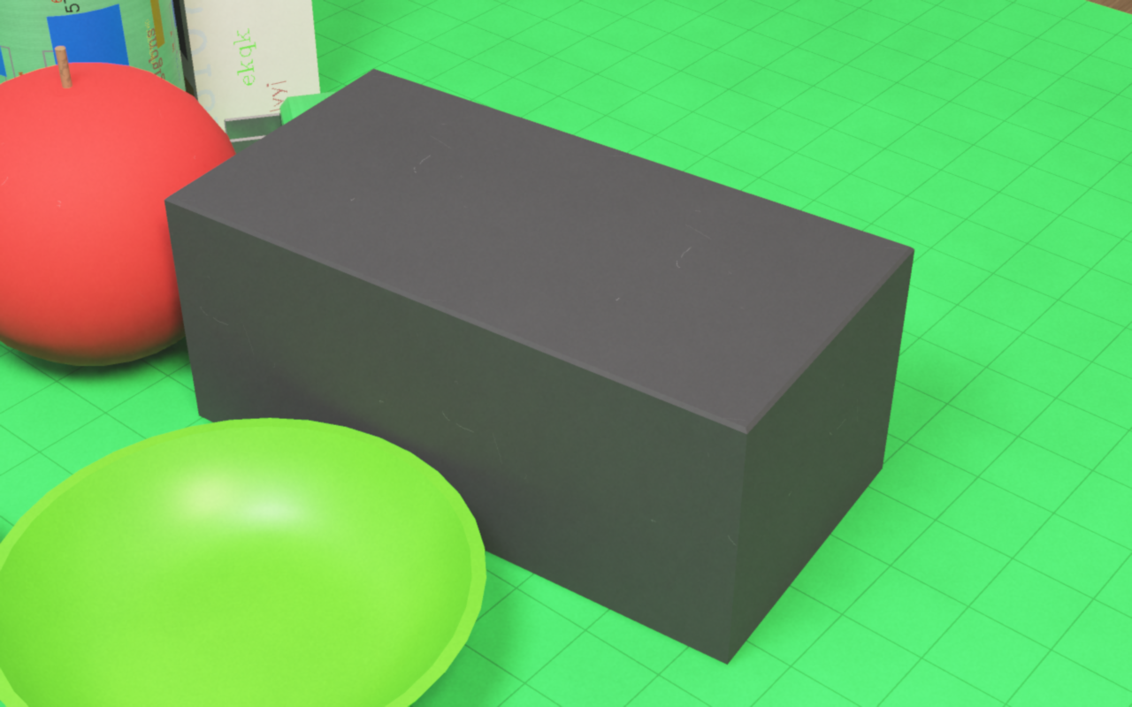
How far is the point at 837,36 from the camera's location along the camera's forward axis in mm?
605

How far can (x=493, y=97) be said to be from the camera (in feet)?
1.866

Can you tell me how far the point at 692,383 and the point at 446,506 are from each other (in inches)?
2.69

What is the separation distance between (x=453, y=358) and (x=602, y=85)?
0.231 metres

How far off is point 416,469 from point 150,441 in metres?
0.062

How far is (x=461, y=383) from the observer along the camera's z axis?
36.9 centimetres

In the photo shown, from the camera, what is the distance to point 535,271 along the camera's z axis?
1.218ft

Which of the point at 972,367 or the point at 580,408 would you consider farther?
the point at 972,367

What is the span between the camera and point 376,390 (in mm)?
387

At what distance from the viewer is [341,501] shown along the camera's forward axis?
39.2 cm

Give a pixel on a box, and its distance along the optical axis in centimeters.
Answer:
(554, 342), 35.1 centimeters

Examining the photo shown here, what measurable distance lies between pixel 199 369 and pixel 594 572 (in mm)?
116

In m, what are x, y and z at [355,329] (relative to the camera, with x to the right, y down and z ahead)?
(-0.046, -0.005, 0.380)

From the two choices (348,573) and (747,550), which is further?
(348,573)

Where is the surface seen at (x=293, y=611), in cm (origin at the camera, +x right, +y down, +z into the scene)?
(-5.9, 5.6, 37.5)

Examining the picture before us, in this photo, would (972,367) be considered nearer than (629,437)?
No

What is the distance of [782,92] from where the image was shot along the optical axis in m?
0.572

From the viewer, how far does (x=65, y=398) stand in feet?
1.446
